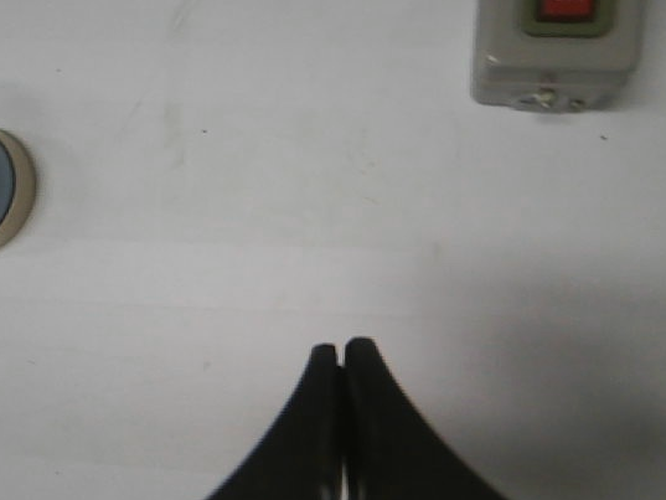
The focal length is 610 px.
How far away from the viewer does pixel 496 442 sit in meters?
0.270

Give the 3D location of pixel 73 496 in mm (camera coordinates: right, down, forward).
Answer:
(-117, 111, 285)

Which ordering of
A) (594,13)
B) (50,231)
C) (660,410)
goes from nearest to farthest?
(594,13), (660,410), (50,231)

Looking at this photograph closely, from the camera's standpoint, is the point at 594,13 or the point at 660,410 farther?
the point at 660,410

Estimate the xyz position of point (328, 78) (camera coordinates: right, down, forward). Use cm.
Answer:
(-0.2, -8.1, 28.7)

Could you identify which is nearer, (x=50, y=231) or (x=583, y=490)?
(x=583, y=490)

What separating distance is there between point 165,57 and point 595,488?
0.901ft

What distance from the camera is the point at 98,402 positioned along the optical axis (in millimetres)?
287

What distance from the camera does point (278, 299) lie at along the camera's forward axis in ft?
0.928

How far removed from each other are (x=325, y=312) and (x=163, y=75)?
138mm

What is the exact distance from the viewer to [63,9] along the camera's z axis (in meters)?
0.301

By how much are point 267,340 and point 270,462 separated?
208 millimetres

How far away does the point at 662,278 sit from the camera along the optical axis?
267 mm

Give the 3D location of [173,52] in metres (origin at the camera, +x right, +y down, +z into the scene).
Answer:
(-0.078, -0.096, 0.294)

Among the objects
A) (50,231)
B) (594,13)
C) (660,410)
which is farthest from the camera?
(50,231)

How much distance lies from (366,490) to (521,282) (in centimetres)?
21.4

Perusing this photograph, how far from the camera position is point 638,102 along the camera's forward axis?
0.273m

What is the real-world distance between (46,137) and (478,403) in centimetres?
23.8

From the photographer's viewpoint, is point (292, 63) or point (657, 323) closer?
point (657, 323)

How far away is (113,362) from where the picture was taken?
0.945 feet

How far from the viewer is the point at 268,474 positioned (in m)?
0.074

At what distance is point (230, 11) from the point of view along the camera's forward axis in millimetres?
293

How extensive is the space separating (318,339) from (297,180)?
0.074 metres
